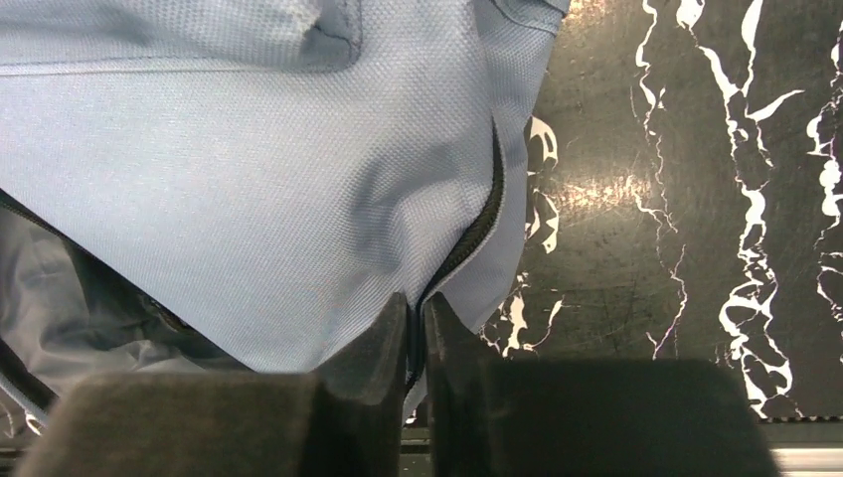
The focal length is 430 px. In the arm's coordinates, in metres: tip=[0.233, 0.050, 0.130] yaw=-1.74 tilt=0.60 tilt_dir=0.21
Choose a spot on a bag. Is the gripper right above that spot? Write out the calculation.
Bag: at (264, 151)
Where the gripper would land: (464, 213)
Offset right in the image ≈ -0.055 m
Offset up in the image ≈ 0.048 m
Image right, in the arm's axes = (cos(yaw), sin(yaw)) = (cos(-1.74), sin(-1.74)) = (-0.168, -0.986)
Image up, in the arm's axes = (-sin(yaw), cos(yaw)) = (0.986, -0.168)
Move = offset right * image right + offset up * image up = -0.055 * (-0.168, -0.986) + 0.048 * (0.986, -0.168) = (0.057, 0.046) m
Goal = tip + move = (0.233, 0.050) + (0.057, 0.046) = (0.290, 0.096) m
Distance to move = sqrt(0.057^2 + 0.046^2) = 0.073 m
Lined up (within 0.02 m)? 0.073 >= 0.02, so no
